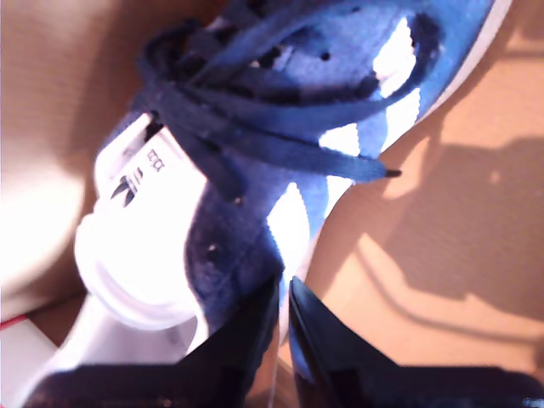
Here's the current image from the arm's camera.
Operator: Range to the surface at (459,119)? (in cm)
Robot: 16.3
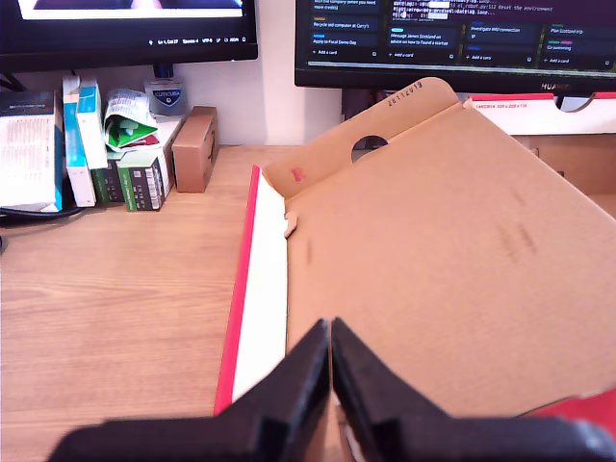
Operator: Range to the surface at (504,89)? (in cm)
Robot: 46.9
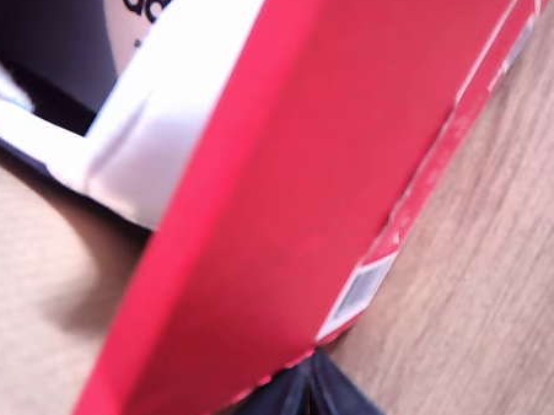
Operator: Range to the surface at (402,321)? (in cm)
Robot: 13.2
